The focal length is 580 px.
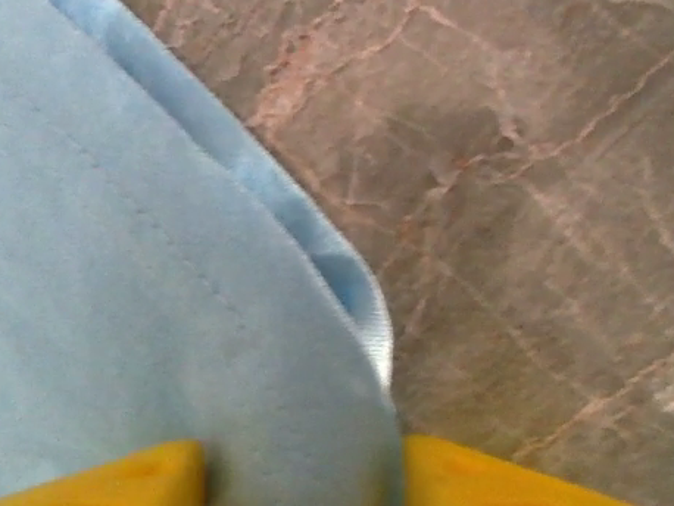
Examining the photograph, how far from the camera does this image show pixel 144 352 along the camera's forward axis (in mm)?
95

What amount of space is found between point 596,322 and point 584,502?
0.089 ft

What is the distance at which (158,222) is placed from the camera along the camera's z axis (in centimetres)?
9.2

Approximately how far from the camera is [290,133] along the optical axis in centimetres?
9.0

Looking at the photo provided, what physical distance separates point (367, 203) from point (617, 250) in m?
0.037

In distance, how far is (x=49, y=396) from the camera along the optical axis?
9.8cm

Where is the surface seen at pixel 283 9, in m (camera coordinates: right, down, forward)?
(-0.008, -0.038, 0.088)

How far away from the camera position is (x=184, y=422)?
0.096 m

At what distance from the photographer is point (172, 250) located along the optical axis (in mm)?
92

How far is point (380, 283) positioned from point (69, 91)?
5.9 cm

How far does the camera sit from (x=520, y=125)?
0.085 metres

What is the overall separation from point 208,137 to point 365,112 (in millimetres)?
25

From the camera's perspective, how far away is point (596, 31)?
0.082 meters

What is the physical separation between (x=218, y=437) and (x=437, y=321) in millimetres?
41

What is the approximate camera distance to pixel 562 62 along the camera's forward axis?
3.29 inches

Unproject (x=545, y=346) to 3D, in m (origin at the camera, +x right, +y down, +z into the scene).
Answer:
(0.031, 0.014, 0.089)

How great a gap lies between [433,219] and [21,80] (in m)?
0.071

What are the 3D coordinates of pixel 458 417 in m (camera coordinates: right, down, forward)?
(0.019, 0.026, 0.092)
